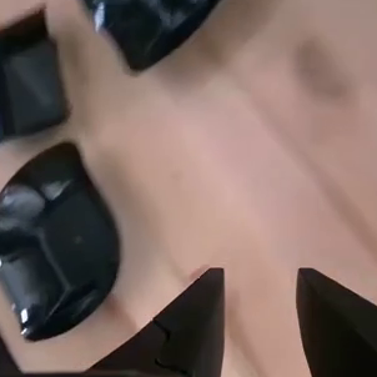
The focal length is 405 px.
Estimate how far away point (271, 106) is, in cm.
18.6
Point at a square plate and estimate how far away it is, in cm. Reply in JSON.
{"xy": [18, 90], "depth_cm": 23.2}
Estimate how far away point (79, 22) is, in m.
0.222
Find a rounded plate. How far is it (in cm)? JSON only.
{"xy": [54, 259], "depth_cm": 20.6}
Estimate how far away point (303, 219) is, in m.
0.184
